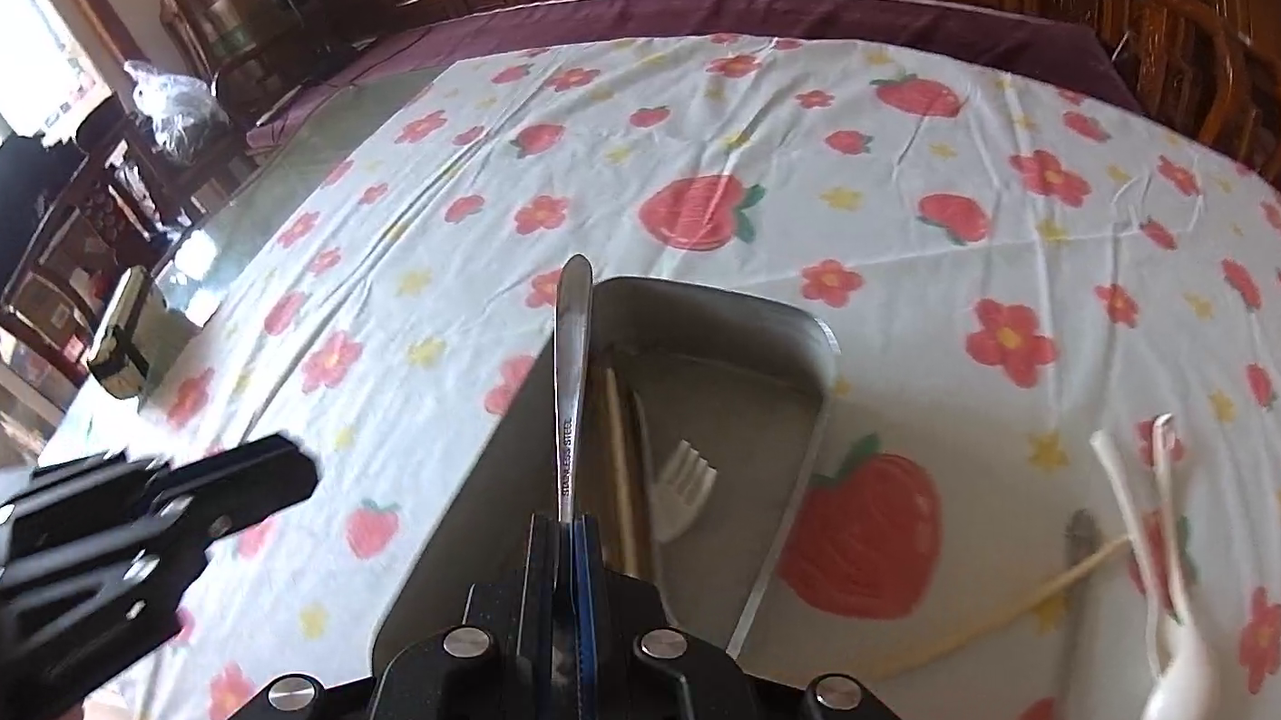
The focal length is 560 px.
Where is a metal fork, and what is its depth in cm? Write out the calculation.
Location: (684, 481)
Endpoints: (653, 533), (703, 458)
Size in pixels = √((703 − 653)² + (533 − 458)²) = 90 px
True size ≈ 4.0 cm
Distance = focal length × true size ÷ size in pixels = 560 × 4.0 ÷ 90 = 24.9 cm
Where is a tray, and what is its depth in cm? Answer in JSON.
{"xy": [735, 375], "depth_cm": 26.5}
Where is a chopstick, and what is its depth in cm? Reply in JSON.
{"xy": [906, 662], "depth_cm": 17.0}
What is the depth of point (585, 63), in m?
0.539
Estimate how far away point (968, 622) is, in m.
0.168
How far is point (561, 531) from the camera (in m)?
0.121
